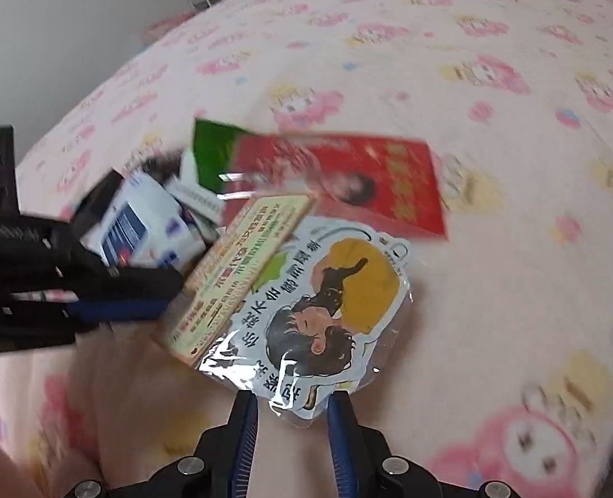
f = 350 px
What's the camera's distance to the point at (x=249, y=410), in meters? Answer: ~0.103 meters
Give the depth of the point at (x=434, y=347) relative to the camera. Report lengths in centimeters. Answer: ~15.7 centimeters
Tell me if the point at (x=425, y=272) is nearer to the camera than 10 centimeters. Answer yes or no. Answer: no
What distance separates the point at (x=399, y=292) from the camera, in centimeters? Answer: ~15.4 centimeters
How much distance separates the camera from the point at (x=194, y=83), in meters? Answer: ~0.443 meters
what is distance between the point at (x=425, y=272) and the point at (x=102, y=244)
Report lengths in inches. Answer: ~10.0 inches
